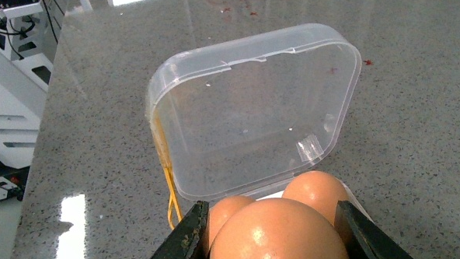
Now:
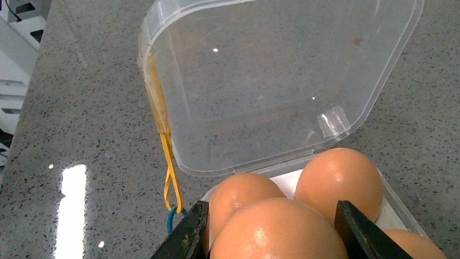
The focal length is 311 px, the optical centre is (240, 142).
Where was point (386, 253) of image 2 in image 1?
on the gripper
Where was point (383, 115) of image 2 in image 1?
[358, 138]
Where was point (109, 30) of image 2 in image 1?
[111, 70]
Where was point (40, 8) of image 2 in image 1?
[41, 46]
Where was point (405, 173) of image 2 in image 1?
[378, 188]
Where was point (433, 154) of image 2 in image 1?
[402, 170]
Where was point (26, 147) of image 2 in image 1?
[41, 181]
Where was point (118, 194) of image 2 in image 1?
[126, 220]
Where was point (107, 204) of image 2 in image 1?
[116, 229]
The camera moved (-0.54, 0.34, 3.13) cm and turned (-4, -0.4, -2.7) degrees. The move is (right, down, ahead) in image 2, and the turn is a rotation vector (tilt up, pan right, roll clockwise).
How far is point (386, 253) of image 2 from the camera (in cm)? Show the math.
Match in image 1: it moves with the camera, so can't triangulate
Depth by eye ≈ 7.3 cm
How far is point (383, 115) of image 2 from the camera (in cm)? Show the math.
Match in image 1: (358, 138)
Lens distortion: small
With the camera's turn undone = (358, 138) rotated by (4, 0.4, 2.7) degrees = (361, 122)
Shift in x = 361 - 383 = -22 px
Pixels from centre = 361 - 240 = 121 px
Depth = (focal length * move right - pixels from centre * move ahead) / shift = (311 * (-0.54) - 121 * 3.13) / (-22) = (-167.94 - 378.73) / (-22) = -546.67 / (-22) = 24.8 cm
